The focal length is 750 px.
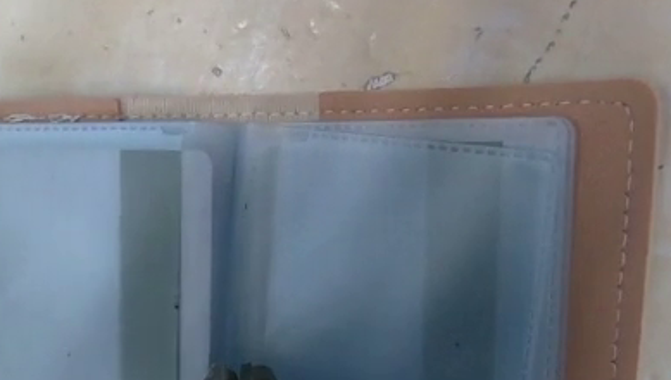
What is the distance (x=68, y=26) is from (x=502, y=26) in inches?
3.78

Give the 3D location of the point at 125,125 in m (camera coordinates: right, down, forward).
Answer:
(-0.043, -0.013, 0.151)

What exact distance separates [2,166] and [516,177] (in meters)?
0.11

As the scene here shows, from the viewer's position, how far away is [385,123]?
0.462 feet

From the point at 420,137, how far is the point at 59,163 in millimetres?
74

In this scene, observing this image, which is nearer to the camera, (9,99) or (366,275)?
(366,275)

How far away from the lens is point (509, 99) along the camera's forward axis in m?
0.14

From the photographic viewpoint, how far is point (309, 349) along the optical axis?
143 mm

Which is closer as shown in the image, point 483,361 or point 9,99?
point 483,361

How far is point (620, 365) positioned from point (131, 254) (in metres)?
0.09

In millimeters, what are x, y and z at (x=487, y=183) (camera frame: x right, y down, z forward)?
(26, -1, 133)

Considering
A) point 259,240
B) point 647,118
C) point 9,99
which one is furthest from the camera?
point 9,99

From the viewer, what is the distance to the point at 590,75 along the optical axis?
0.13 metres

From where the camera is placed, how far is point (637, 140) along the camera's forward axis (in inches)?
5.00

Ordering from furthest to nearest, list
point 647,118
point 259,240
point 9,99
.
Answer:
point 9,99 > point 259,240 > point 647,118

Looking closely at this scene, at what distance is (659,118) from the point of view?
126 millimetres

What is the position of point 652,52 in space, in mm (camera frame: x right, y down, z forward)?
(50, -21, 127)

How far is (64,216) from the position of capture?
6.01 inches

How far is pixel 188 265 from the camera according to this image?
147mm

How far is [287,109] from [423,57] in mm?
28

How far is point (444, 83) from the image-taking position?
0.14 meters

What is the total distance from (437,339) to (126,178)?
2.69 inches
